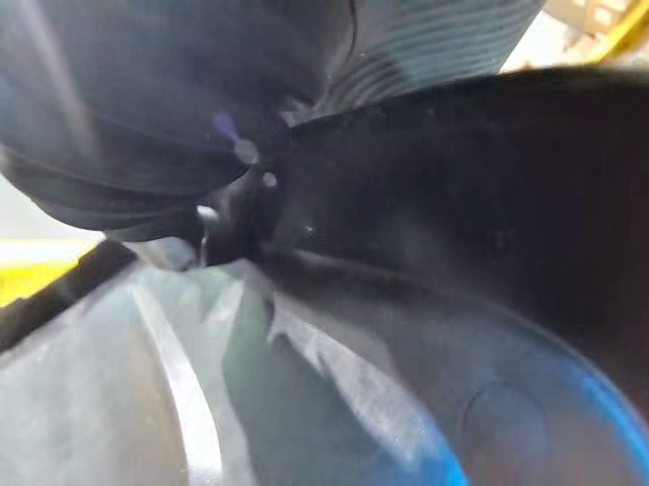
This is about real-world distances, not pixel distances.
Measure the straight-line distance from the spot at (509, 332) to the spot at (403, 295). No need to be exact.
Approx. 27mm.
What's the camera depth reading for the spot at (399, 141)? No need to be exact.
Approx. 82mm.
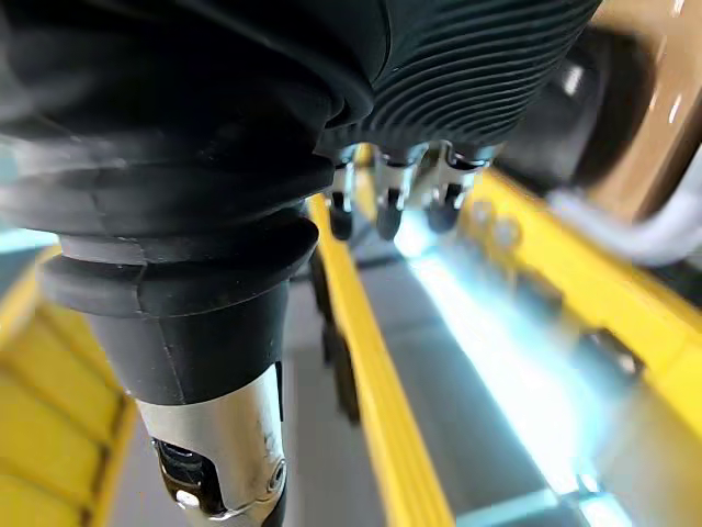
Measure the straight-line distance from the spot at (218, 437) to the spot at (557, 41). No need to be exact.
Approx. 131mm.
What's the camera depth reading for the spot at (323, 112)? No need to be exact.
Approx. 65mm.
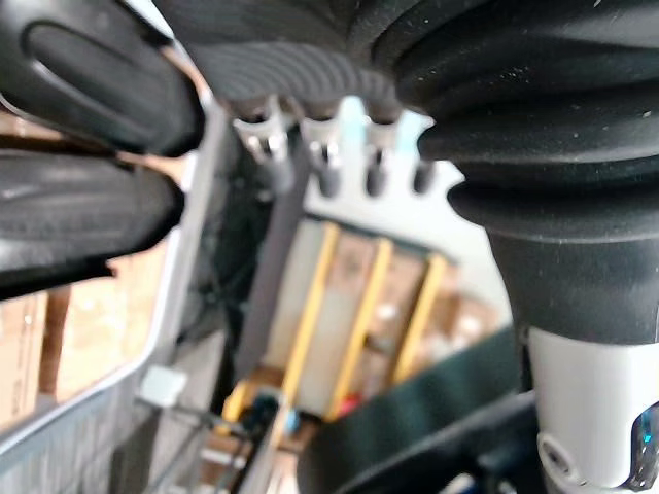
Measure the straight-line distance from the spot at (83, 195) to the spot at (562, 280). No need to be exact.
Approx. 430mm.
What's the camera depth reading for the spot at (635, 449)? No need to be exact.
Approx. 85mm.
